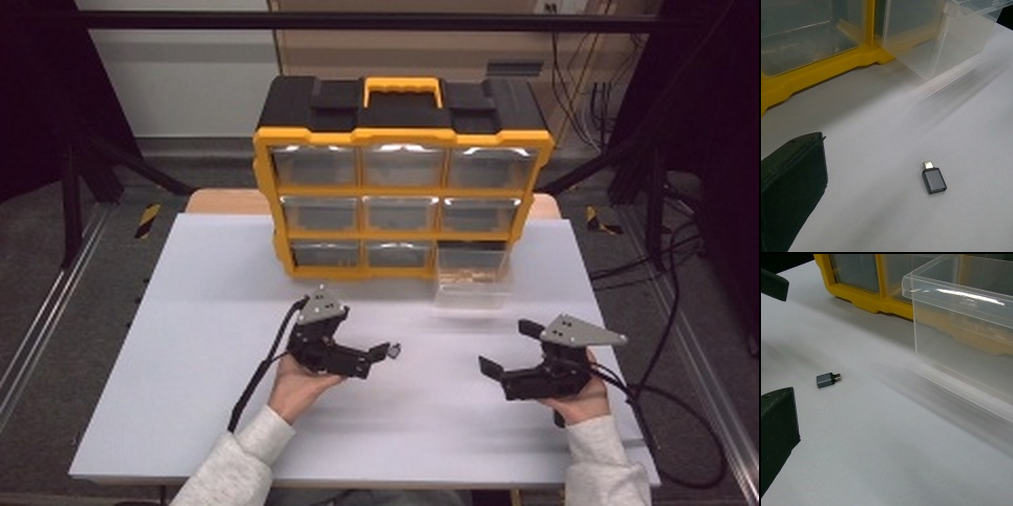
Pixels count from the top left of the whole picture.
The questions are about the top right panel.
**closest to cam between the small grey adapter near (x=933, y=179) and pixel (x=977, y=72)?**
The small grey adapter near (x=933, y=179)

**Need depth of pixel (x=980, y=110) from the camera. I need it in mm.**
Around 241 mm

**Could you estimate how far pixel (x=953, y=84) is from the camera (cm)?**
Around 26.8 cm

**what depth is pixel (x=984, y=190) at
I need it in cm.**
Around 17.7 cm

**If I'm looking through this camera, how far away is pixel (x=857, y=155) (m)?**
Around 0.189 m

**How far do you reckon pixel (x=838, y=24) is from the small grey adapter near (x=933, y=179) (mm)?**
Around 166 mm

